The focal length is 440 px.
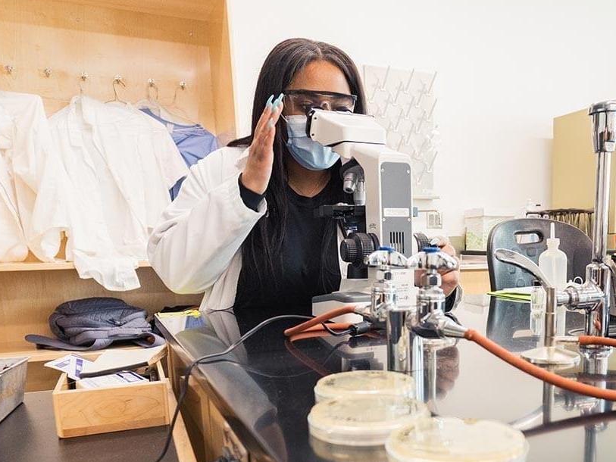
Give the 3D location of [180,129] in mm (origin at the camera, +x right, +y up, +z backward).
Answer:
(-530, 422, -1846)

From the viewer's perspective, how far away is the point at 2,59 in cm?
168

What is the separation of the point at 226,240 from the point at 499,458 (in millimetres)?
710

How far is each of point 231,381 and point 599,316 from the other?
19.2 inches

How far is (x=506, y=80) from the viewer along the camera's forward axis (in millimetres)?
2767

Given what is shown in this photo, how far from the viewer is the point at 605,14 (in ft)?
9.87

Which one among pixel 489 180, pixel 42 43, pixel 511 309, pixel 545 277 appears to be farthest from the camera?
pixel 489 180

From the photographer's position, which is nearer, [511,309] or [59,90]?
[511,309]

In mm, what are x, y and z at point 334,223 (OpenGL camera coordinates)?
(65, 19, -1086)

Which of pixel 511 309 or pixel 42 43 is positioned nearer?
pixel 511 309

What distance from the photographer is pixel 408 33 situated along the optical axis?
99.2 inches

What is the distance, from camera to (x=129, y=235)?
1.67 m

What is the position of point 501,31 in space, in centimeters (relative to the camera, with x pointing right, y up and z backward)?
(121, 125, -276)

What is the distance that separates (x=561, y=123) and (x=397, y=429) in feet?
9.75

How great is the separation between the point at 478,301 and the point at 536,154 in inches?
86.3

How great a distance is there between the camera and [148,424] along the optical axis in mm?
697

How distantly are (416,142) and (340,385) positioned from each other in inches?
88.5

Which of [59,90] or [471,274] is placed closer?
[59,90]

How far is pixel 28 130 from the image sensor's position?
1.53 metres

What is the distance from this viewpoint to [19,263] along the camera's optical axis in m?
1.48

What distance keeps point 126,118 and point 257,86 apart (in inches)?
35.0

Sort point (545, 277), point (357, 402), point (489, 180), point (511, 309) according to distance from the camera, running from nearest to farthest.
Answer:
1. point (357, 402)
2. point (545, 277)
3. point (511, 309)
4. point (489, 180)

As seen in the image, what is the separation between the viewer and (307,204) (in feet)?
3.70
